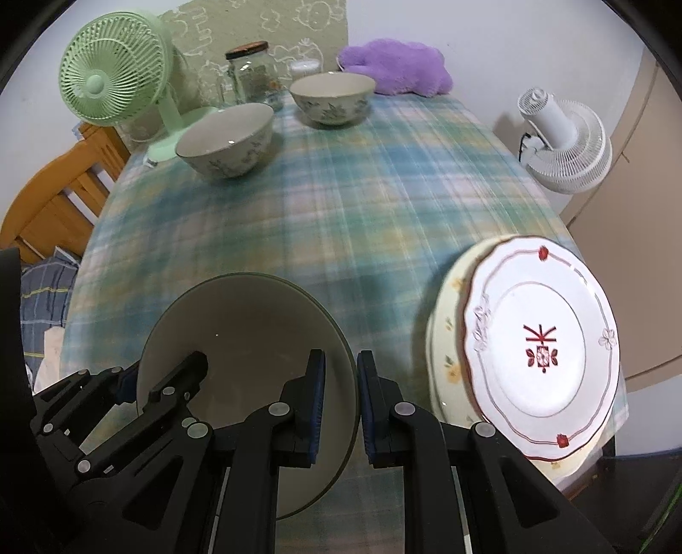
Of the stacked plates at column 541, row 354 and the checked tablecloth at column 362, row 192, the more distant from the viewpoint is the checked tablecloth.
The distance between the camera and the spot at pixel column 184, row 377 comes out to 5 inches.
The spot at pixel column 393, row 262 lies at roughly 9 inches from the camera.
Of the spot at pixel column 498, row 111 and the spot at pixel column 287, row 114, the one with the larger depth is the spot at pixel column 498, row 111.
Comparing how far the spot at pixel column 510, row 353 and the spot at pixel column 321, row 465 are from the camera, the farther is the spot at pixel column 510, row 353.
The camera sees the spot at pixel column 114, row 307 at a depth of 9 inches.
